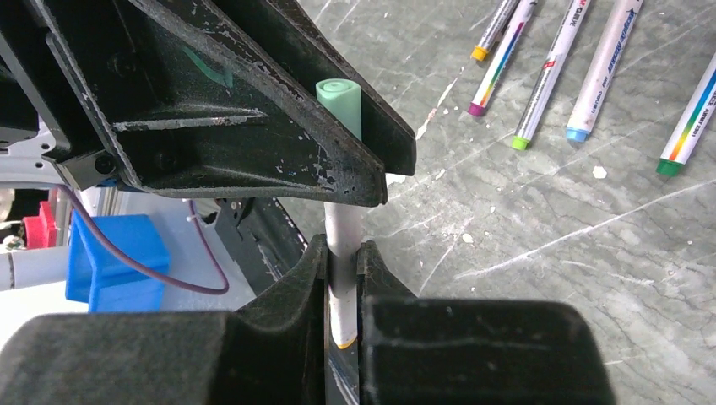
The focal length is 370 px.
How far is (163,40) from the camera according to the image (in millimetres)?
99

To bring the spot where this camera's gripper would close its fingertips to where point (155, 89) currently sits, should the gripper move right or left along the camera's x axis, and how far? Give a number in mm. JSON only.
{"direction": "left", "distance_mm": 58}

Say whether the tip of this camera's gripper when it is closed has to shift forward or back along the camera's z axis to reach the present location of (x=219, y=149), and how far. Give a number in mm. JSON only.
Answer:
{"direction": "back", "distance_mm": 35}

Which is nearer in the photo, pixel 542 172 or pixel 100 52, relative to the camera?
pixel 100 52

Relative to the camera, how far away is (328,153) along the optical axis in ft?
0.31

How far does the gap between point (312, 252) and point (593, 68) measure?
0.626 feet

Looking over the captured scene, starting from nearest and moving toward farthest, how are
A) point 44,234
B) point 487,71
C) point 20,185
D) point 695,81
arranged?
point 695,81
point 487,71
point 20,185
point 44,234

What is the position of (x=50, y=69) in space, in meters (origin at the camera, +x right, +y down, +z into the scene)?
(-0.091, -0.038, 0.105)

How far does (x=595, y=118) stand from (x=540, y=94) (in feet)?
0.11

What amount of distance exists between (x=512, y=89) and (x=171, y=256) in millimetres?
593

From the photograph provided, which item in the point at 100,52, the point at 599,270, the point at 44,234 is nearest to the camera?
the point at 100,52

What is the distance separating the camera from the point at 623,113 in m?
0.20

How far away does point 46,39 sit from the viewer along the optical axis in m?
0.10

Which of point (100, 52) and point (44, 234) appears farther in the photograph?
point (44, 234)

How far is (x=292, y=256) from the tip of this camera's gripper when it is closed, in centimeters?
27.2

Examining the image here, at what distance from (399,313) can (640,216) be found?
0.740ft

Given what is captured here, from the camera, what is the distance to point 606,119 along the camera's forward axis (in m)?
0.21

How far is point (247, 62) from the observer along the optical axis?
8.8 centimetres

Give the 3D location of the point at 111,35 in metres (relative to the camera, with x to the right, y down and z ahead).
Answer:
(-0.070, -0.045, 0.100)

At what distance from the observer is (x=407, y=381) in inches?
1.18

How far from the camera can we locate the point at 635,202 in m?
0.20

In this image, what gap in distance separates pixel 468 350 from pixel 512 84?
0.25 meters

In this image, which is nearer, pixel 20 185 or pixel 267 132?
pixel 267 132

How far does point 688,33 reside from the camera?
0.19 meters

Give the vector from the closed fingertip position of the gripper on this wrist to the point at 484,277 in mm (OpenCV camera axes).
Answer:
(92, 36, 114)

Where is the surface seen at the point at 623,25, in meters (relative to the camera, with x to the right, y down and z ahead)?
(0.140, -0.095, 0.196)

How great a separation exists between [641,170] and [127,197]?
2.809 ft
